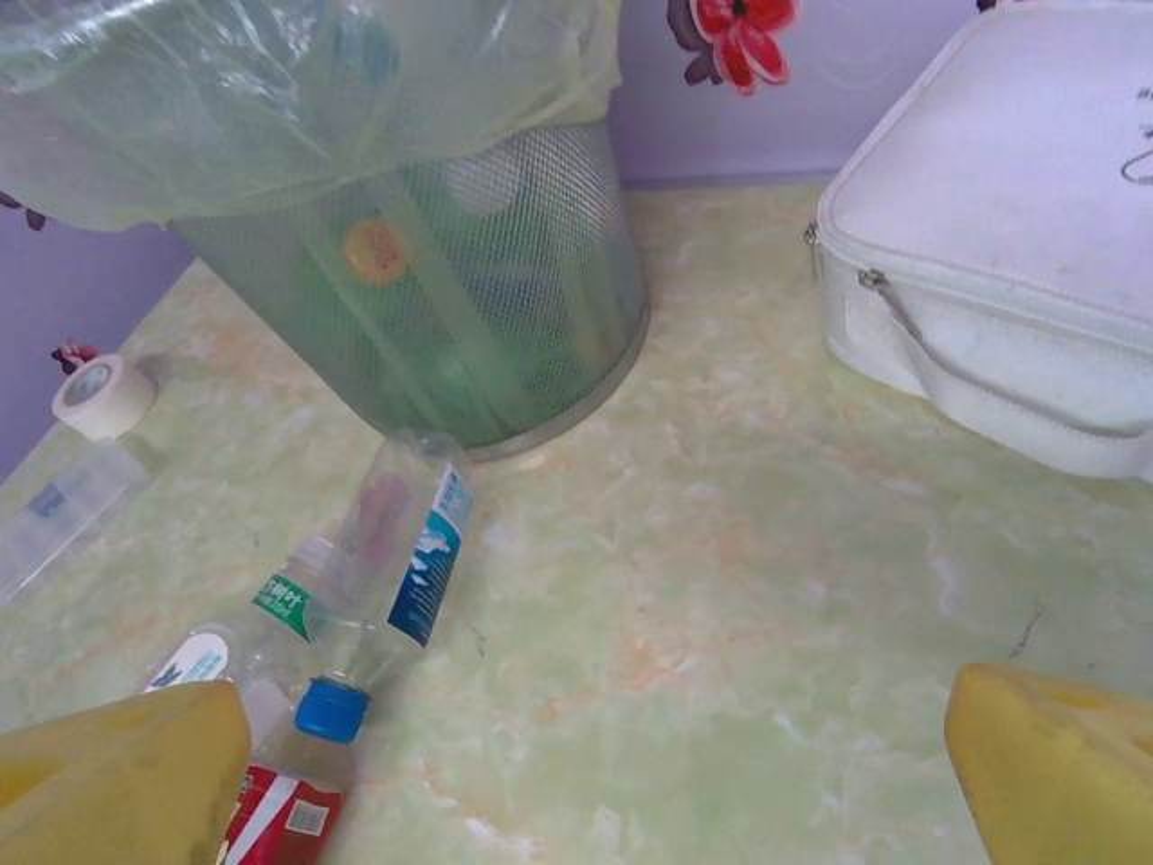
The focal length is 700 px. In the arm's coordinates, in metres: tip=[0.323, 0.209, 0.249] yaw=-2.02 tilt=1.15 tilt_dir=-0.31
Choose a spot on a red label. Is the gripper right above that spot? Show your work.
Red label: at (281, 824)
Spot straight below the gripper: below the picture
Gap right in the picture ≈ -0.195 m
Gap up in the picture ≈ 0.030 m
Picture right, in the arm's axes = (cos(yaw), sin(yaw)) = (cos(-2.02), sin(-2.02)) = (-0.434, -0.901)
Picture up, in the arm's axes = (-sin(yaw), cos(yaw)) = (0.901, -0.434)
Move = gap right · picture right + gap up · picture up = -0.195 · (-0.434, -0.901) + 0.030 · (0.901, -0.434) = (0.112, 0.163) m
Goal = tip + move = (0.323, 0.209) + (0.112, 0.163) = (0.435, 0.372) m
Length of the move = √(0.112² + 0.163²) = 0.198 m
Lined up (within 0.02 m)? 0.198 ≥ 0.02, so no
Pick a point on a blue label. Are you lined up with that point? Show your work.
Blue label: at (435, 557)
Spot straight below the gripper: below the picture
Gap right in the picture ≈ -0.145 m
Gap up in the picture ≈ 0.152 m
Picture right, in the arm's axes = (cos(yaw), sin(yaw)) = (cos(-2.02), sin(-2.02)) = (-0.434, -0.901)
Picture up, in the arm's axes = (-sin(yaw), cos(yaw)) = (0.901, -0.434)
Move = gap right · picture right + gap up · picture up = -0.145 · (-0.434, -0.901) + 0.152 · (0.901, -0.434) = (0.200, 0.065) m
Goal = tip + move = (0.323, 0.209) + (0.200, 0.065) = (0.523, 0.274) m
Length of the move = √(0.200² + 0.065²) = 0.210 m
Lined up (within 0.02 m)? 0.210 ≥ 0.02, so no
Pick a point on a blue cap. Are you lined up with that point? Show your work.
Blue cap: at (330, 712)
Spot straight below the gripper: below the picture
Gap right in the picture ≈ -0.187 m
Gap up in the picture ≈ 0.077 m
Picture right, in the arm's axes = (cos(yaw), sin(yaw)) = (cos(-2.02), sin(-2.02)) = (-0.434, -0.901)
Picture up, in the arm's axes = (-sin(yaw), cos(yaw)) = (0.901, -0.434)
Move = gap right · picture right + gap up · picture up = -0.187 · (-0.434, -0.901) + 0.077 · (0.901, -0.434) = (0.151, 0.135) m
Goal = tip + move = (0.323, 0.209) + (0.151, 0.135) = (0.474, 0.344) m
Length of the move = √(0.151² + 0.135²) = 0.203 m
Lined up (within 0.02 m)? 0.203 ≥ 0.02, so no
